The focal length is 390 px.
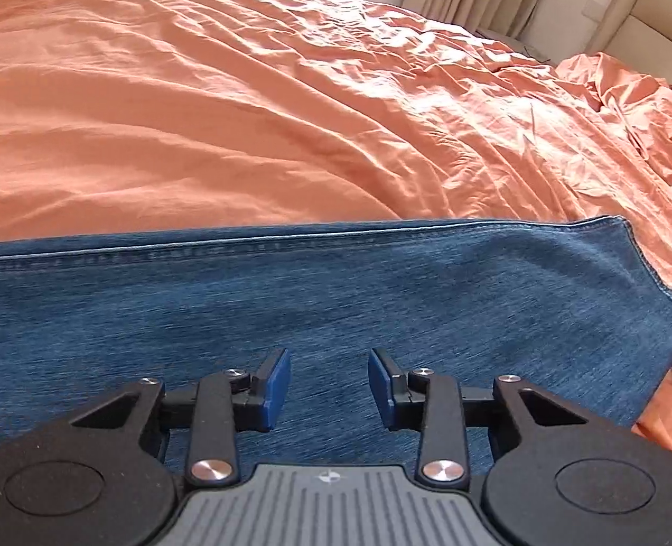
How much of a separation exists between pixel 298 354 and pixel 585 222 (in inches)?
13.33

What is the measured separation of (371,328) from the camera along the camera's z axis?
22.0 centimetres

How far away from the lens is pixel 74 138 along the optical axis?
250mm

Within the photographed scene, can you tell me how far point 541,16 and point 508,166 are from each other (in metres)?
1.598

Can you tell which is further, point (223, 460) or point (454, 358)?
point (454, 358)

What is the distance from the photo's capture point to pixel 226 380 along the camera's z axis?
95 millimetres

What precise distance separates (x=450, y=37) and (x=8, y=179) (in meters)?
0.821

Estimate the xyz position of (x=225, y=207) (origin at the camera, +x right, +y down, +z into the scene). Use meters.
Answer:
(-0.074, -0.044, 0.254)

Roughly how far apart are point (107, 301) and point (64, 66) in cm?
30.8

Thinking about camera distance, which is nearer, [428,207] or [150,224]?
[150,224]

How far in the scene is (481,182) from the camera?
1.158 ft

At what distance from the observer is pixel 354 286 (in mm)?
236

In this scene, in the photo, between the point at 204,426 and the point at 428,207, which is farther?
the point at 428,207

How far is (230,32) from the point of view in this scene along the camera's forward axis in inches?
17.64

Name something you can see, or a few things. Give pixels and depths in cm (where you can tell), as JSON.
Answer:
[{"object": "orange bedsheet", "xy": [221, 109], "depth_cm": 31.6}, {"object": "padded beige headboard", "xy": [654, 19]}]

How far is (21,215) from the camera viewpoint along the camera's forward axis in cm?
19.5

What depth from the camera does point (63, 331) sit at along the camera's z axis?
0.527ft

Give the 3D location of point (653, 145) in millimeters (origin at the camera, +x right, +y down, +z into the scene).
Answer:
(705, -272, 621)
